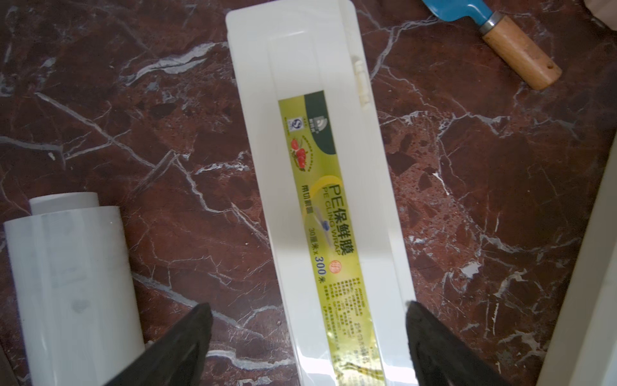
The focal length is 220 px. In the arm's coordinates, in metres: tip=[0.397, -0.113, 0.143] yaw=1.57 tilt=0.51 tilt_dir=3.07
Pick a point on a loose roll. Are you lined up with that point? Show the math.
Loose roll: pixel (73, 284)
Spot straight below the gripper: (302, 252)
Error right in the picture: about -0.178 m
Error up in the picture: about -0.012 m
Picture right, in the arm's axes = (cos(yaw), sin(yaw)) = (cos(1.57), sin(1.57)) = (0.001, 1.000)
Picture up, in the arm's axes = (-sin(yaw), cos(yaw)) = (-1.000, 0.001)
Move = error right * picture right + error up * picture up = -0.178 * (0.001, 1.000) + (-0.012) * (-1.000, 0.001) = (0.012, -0.178) m
Goal = tip + move = (0.397, -0.113) + (0.012, -0.178) = (0.409, -0.291) m
Length of the move = sqrt(0.012^2 + (-0.178)^2) = 0.178 m
Lined up (within 0.02 m)? 0.178 >= 0.02, so no
